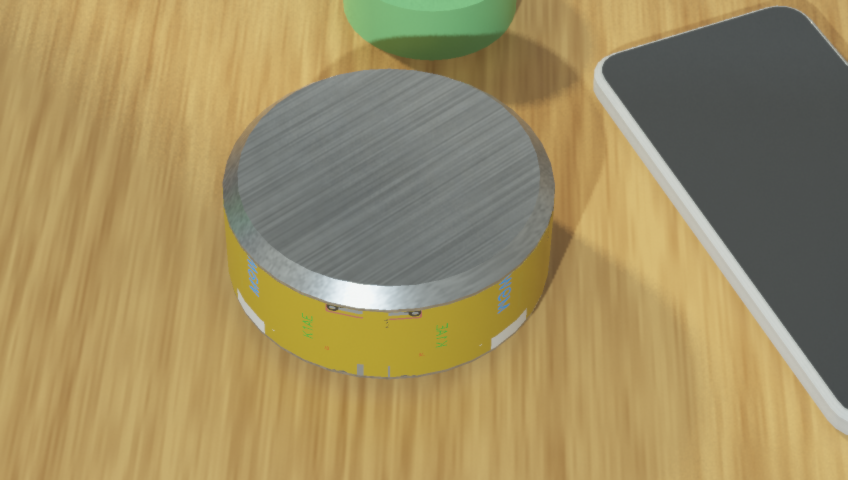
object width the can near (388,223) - 3 inches
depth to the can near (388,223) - 21 inches
